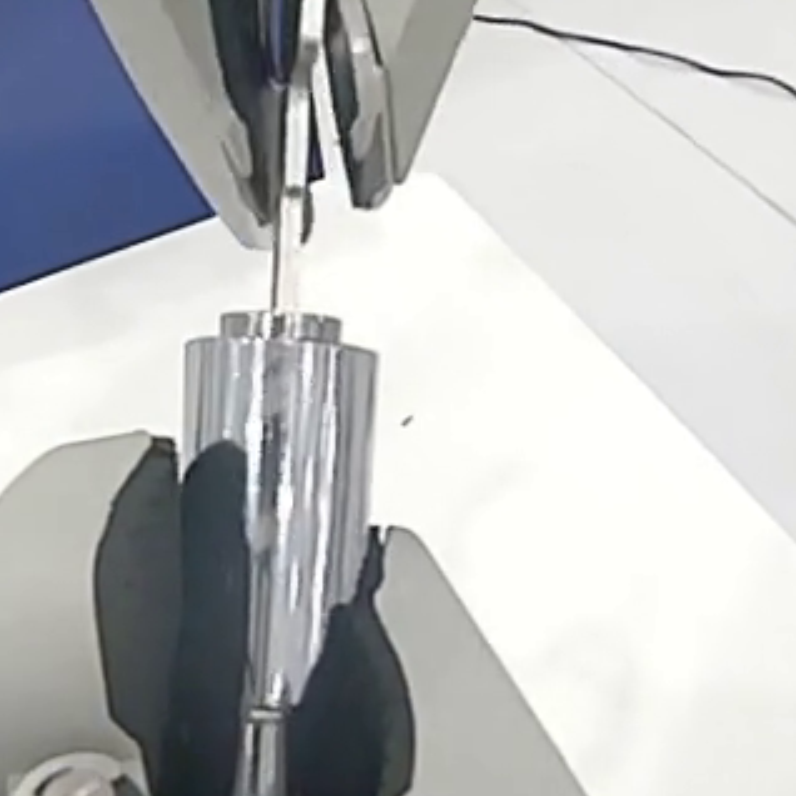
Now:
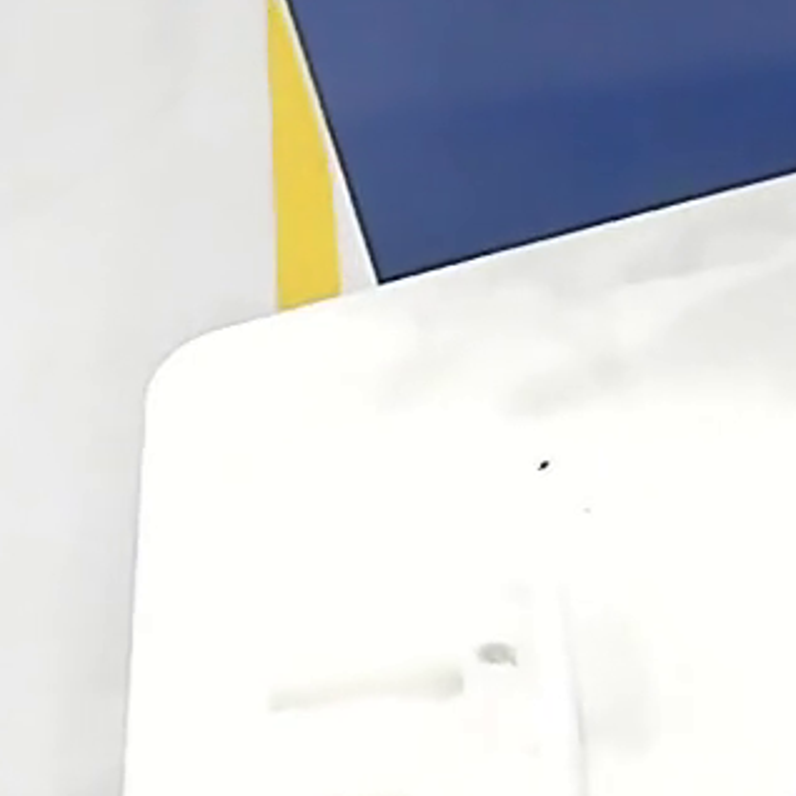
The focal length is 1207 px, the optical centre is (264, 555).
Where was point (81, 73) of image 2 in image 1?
out of view
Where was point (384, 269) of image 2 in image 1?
out of view
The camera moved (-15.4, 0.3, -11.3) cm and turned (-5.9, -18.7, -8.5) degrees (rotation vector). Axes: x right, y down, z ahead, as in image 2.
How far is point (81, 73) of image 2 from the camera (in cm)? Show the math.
In image 1: out of view, so can't triangulate
Depth: about 244.4 cm
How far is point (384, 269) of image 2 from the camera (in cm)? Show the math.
In image 1: out of view, so can't triangulate
Depth: about 90.4 cm
